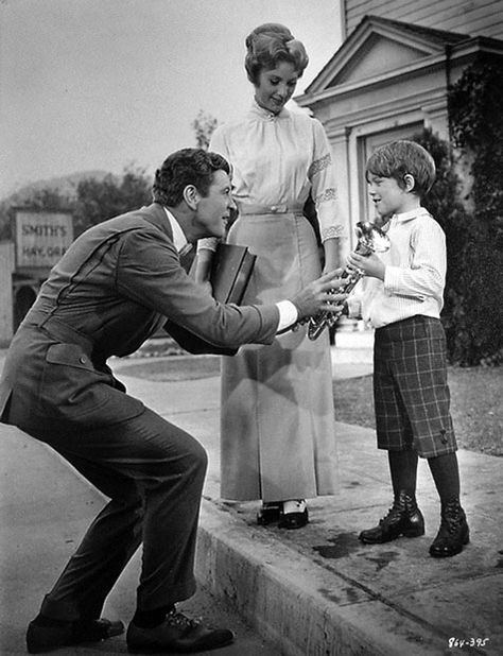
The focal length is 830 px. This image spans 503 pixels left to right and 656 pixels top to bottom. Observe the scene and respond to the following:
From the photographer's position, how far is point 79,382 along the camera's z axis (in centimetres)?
208

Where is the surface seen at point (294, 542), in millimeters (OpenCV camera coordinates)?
(133, 665, 2574)

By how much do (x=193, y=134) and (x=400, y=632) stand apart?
6.95 ft

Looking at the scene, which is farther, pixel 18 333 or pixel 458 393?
pixel 458 393

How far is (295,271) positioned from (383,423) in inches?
22.6

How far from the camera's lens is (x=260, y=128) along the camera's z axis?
2.71 meters

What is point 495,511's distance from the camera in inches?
111

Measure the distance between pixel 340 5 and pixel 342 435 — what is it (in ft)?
7.62

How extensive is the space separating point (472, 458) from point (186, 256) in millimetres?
1650

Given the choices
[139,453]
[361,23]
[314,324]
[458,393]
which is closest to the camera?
[139,453]

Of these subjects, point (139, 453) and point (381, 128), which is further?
point (381, 128)

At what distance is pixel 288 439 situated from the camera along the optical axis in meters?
2.74

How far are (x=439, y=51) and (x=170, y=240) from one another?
1.29 meters

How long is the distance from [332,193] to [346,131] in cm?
70

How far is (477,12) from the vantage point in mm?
2469

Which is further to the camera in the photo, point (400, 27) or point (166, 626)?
point (400, 27)

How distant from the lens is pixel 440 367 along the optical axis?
2475mm

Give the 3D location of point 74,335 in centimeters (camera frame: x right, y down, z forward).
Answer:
(-45, 2, 212)

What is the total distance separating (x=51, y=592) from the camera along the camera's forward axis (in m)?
2.26

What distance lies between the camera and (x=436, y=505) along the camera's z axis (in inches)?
116

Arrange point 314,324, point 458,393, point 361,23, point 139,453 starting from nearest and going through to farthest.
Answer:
point 139,453, point 314,324, point 361,23, point 458,393

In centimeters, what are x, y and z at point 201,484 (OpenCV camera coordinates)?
(-13, 40, 213)

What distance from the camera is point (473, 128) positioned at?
2.93 m
